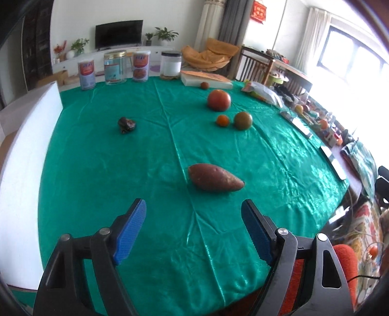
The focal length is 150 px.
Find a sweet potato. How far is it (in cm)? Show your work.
Location: (214, 180)
Opposite edges: (213, 192), (219, 166)
Apparent span = √((219 - 213)² + (192 - 166)²) = 27 px
Physical span ≈ 3.8 cm
Depth = focal length · physical span / apparent span = 150 · 3.8 / 27 = 21.1 cm
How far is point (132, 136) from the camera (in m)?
0.28
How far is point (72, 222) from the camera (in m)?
0.15
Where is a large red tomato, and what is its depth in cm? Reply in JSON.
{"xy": [219, 99], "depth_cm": 37.6}
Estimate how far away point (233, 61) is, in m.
2.08
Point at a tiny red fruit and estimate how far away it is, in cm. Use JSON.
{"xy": [205, 85], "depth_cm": 49.8}
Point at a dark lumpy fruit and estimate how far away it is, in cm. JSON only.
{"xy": [126, 124], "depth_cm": 27.0}
